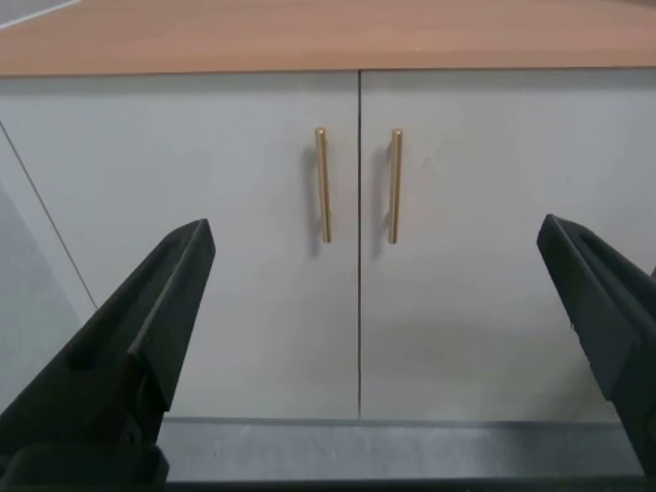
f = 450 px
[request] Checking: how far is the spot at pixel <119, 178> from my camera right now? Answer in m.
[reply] Maybe 0.546 m.
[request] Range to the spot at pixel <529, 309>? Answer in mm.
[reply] I'd say 646 mm.
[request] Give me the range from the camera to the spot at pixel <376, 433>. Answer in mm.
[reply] 927 mm from the camera.
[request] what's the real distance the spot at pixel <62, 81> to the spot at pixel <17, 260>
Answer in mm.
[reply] Roughly 255 mm in a straight line.
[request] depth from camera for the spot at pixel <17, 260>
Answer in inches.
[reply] That's 23.3 in.
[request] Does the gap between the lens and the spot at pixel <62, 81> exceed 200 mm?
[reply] Yes
